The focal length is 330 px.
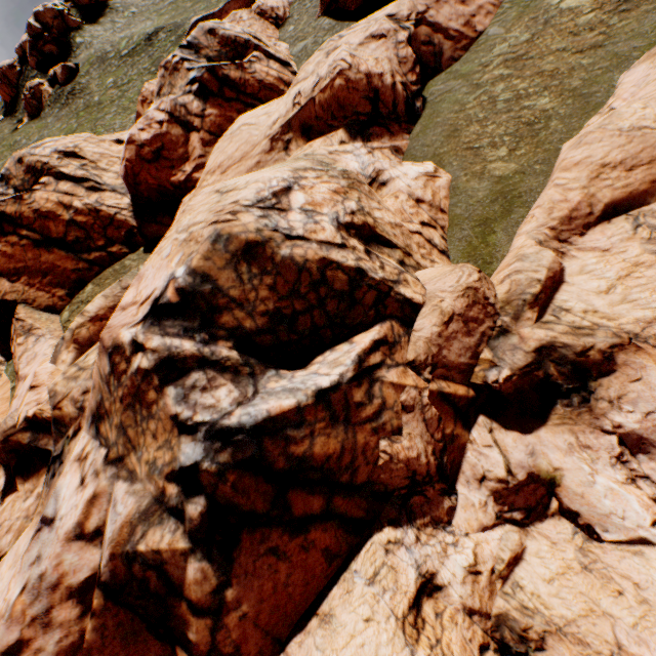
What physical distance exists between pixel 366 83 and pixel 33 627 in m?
21.2

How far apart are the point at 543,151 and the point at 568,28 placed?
8069 mm

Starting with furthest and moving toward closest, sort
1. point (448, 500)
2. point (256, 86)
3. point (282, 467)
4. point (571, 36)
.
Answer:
point (256, 86), point (571, 36), point (448, 500), point (282, 467)

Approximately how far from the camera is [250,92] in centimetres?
2289

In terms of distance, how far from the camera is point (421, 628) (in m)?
6.34

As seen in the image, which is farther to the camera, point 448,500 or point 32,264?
point 32,264

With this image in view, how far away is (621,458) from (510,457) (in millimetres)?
2116

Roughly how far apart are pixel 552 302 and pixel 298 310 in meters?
6.54

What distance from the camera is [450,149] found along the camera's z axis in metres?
14.6

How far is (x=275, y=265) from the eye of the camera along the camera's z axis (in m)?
8.02

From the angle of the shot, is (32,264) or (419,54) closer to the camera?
(419,54)

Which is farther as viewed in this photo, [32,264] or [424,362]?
[32,264]

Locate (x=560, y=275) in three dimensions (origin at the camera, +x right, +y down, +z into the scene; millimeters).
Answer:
(6276, -1427, 8867)

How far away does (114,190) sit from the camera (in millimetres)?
24375

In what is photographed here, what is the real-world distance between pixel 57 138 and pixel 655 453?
38852mm

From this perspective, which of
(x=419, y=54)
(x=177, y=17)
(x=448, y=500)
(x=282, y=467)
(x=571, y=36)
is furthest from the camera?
(x=177, y=17)

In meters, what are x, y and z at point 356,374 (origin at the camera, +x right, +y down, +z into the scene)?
(0.64, 1.06, 7.45)

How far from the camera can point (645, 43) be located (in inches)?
509

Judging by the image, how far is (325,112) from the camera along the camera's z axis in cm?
1622

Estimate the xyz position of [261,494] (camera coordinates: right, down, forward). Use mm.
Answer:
(-1346, 3392, 6680)

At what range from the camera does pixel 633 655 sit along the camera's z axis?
5.51m

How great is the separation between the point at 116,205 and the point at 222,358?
871 inches

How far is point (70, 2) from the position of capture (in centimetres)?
5753
